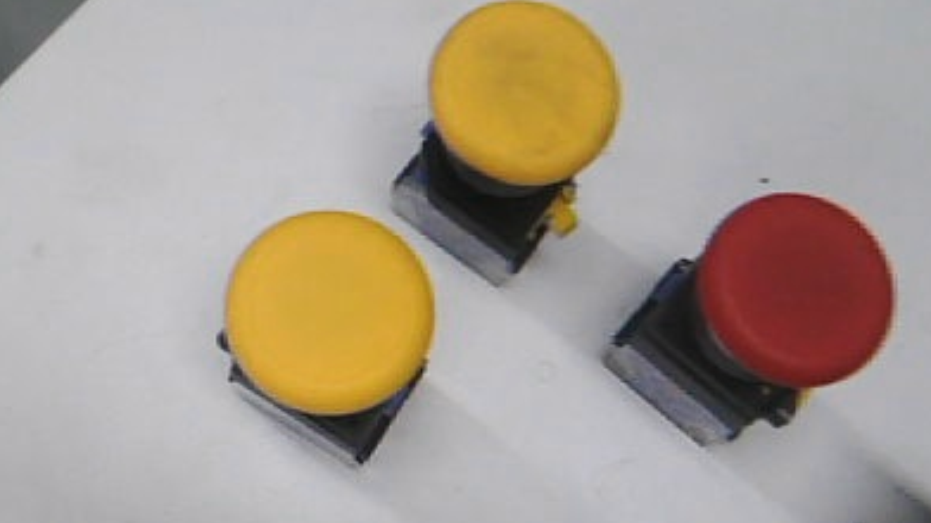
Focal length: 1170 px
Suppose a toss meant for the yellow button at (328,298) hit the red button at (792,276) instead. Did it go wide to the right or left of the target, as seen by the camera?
Right
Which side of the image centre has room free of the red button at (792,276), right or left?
Left
